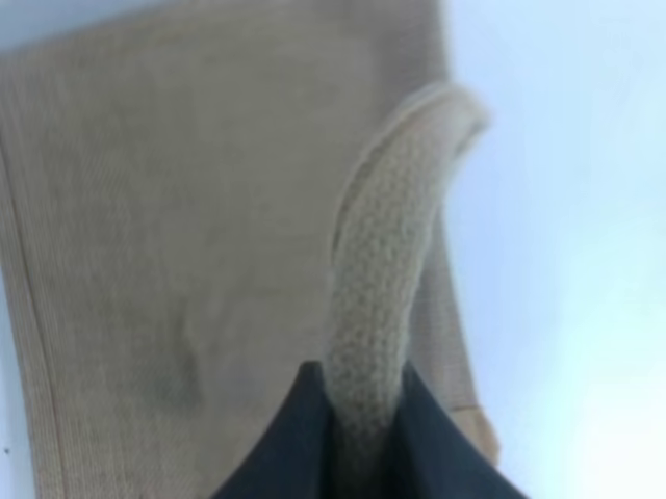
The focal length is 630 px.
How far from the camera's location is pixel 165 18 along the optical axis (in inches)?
14.59

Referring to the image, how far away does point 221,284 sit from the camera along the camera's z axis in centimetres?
36.9

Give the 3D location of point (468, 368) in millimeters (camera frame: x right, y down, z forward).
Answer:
(80, 72, 373)

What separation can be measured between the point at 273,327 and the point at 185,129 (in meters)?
0.126

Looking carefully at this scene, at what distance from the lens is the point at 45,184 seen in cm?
37.7

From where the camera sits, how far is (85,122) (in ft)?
1.229

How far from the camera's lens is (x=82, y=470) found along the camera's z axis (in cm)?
38.1

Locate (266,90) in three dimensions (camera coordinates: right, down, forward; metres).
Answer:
(-0.038, -0.090, 0.366)

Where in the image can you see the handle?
(380, 282)

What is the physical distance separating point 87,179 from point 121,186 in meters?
0.021

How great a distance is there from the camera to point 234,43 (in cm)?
36.7

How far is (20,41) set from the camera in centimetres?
38.4

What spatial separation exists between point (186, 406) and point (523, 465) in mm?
201

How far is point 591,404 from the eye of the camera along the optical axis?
15.13 inches

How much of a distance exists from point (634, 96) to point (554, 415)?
7.77 inches
